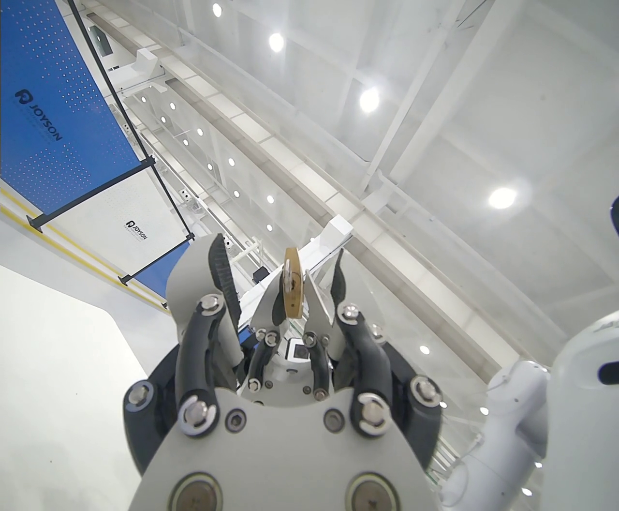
Q: camera to the spot at pixel <78, 466> distance pls
Measure in mm.
A: 244 millimetres.
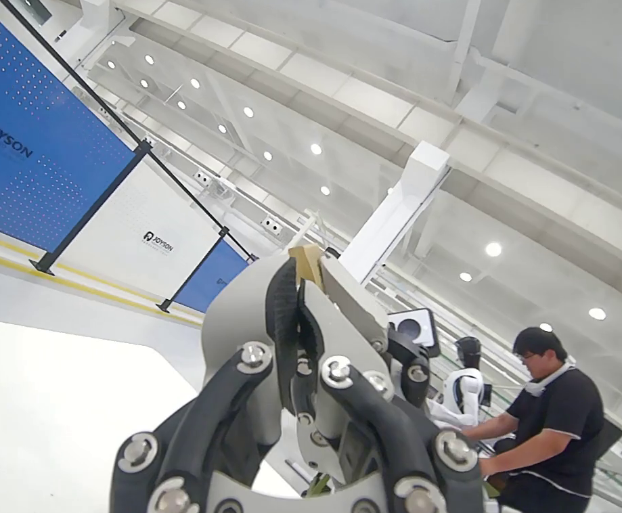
Q: camera to the spot at pixel <273, 189> distance pls
Measure in mm.
A: 7383 millimetres.
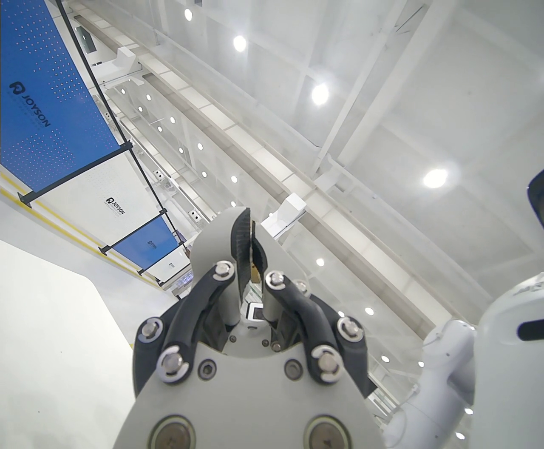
Q: camera to the spot at pixel <41, 115> distance pls
Measure in mm.
A: 1304 millimetres.
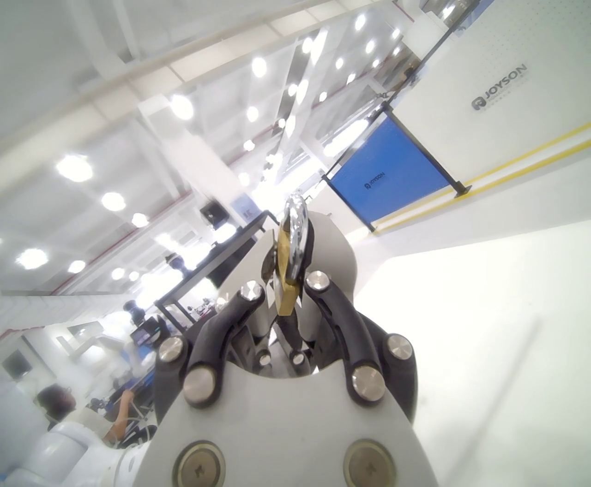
Q: camera to the spot at pixel <194, 169> distance pls
Measure in mm.
A: 3173 millimetres.
